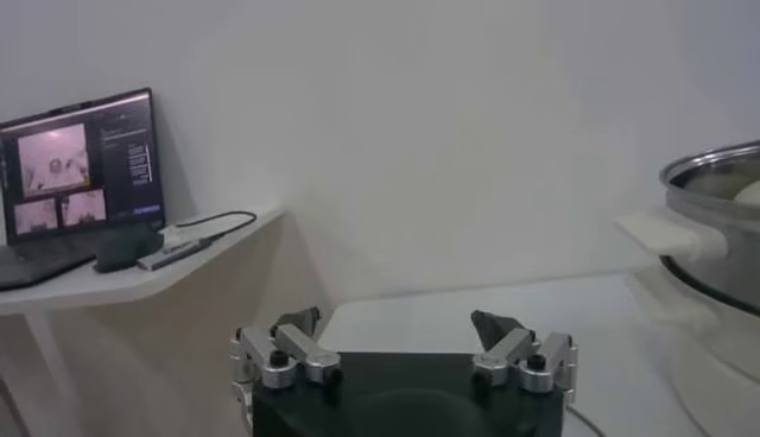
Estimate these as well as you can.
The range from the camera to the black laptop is 755 millimeters.
